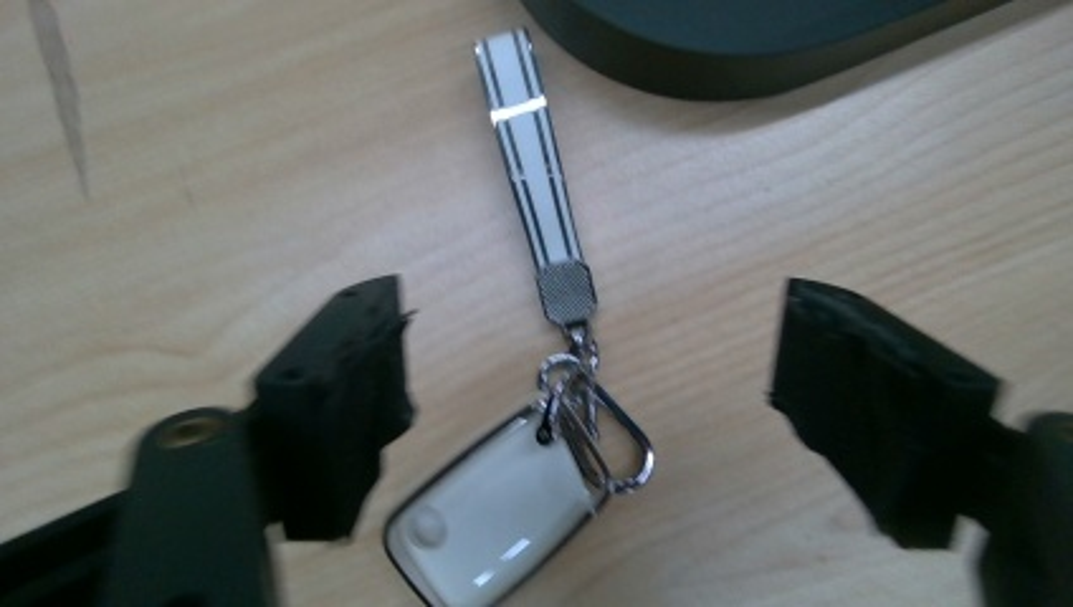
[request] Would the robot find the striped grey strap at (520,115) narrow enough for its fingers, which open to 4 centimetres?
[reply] Yes
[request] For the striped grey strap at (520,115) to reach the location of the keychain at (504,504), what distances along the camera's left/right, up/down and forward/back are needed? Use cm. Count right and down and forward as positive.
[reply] (-0.4, 11.0, 0.1)
